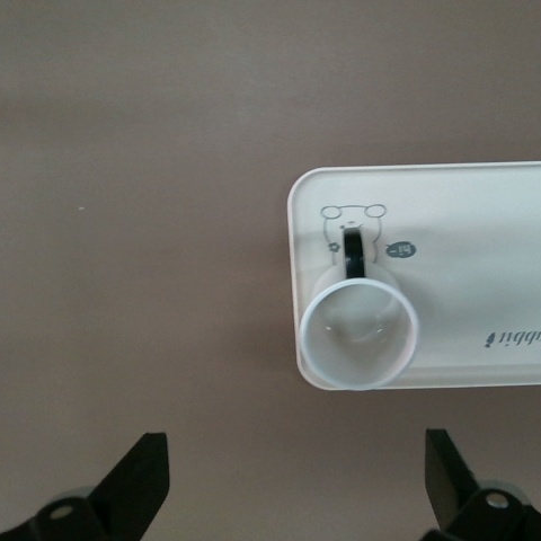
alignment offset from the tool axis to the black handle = right 3.2 centimetres; up 7.7 centimetres
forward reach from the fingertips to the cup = 26.8 centimetres
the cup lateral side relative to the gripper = right
